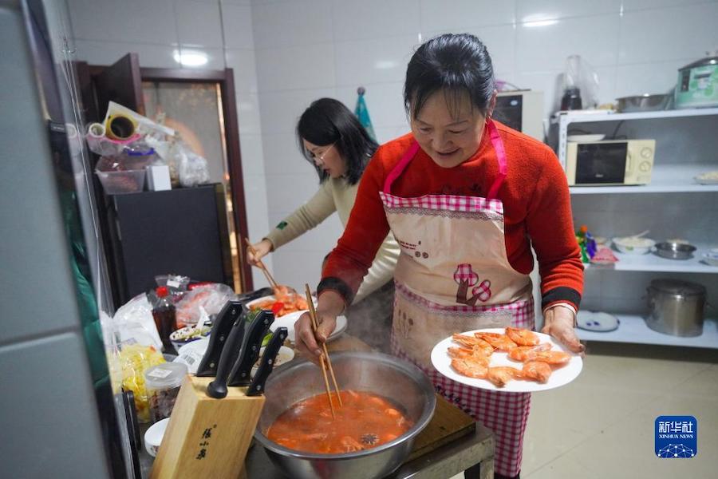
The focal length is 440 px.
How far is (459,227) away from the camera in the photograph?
1.14m

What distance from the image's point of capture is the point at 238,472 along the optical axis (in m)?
0.66

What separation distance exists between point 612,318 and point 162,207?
2844 millimetres

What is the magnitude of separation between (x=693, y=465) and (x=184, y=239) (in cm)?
244

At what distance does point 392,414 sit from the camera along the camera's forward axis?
0.88 meters

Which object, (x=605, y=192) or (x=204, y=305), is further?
(x=605, y=192)

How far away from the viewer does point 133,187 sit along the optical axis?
2068 millimetres

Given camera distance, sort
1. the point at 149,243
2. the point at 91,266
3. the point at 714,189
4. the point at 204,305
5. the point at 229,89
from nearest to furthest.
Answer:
the point at 91,266 → the point at 204,305 → the point at 149,243 → the point at 714,189 → the point at 229,89

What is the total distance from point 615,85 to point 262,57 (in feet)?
8.16

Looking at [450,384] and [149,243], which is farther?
[149,243]

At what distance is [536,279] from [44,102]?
288 centimetres

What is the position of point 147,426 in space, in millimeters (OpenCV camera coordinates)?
(-419, 372, 880)

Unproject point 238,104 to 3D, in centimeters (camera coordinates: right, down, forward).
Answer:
(-92, -103, 340)

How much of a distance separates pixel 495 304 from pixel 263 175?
2.70m

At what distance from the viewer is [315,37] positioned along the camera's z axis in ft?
10.7

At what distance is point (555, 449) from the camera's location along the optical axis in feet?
6.71

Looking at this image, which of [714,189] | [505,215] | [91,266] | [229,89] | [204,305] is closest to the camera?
[91,266]

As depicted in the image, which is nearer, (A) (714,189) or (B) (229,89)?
(A) (714,189)

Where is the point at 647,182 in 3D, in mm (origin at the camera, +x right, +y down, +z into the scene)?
(1712, -339, 2631)

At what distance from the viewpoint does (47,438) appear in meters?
0.37

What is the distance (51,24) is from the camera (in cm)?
39

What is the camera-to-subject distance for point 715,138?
8.99 ft

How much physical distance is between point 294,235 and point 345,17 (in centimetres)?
186
